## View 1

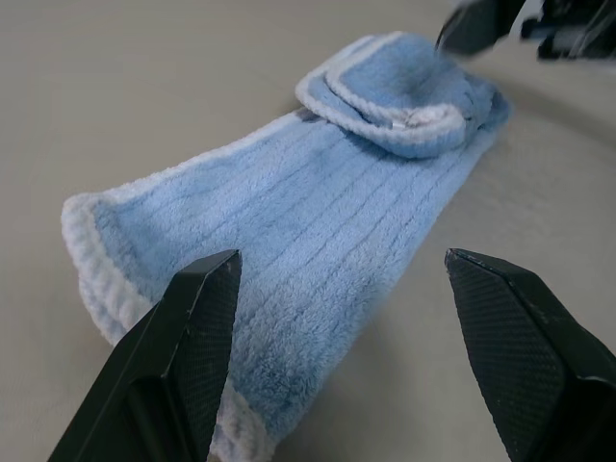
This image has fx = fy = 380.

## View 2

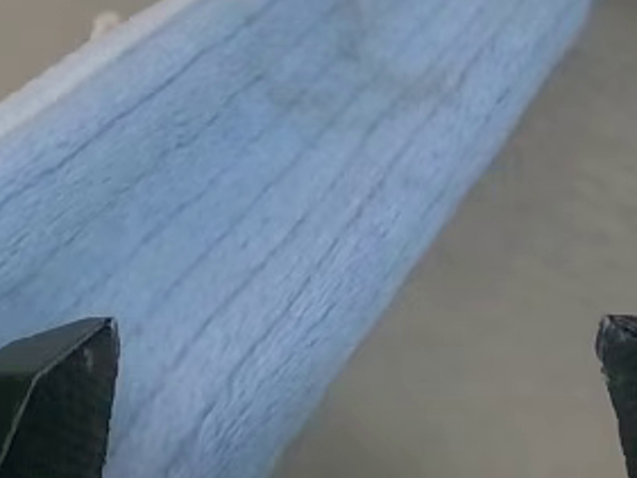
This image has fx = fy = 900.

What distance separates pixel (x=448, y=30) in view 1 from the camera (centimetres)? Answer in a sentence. The depth of pixel (x=448, y=30) in view 1 is 19.4 cm.
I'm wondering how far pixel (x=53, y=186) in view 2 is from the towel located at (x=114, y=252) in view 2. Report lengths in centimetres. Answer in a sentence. The straight-line distance between the towel located at (x=114, y=252) in view 2 and pixel (x=53, y=186) in view 2 is 2.0 cm.
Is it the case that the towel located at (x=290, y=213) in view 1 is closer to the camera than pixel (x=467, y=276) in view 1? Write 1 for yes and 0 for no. 0
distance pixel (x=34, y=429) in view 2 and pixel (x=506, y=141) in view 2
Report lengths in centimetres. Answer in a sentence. Pixel (x=506, y=141) in view 2 lies at a distance from pixel (x=34, y=429) in view 2 of about 18.9 cm.
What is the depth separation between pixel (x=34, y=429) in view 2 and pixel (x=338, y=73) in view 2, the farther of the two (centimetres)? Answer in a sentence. Depth-wise, pixel (x=338, y=73) in view 2 exceeds pixel (x=34, y=429) in view 2 by 16.6 cm.
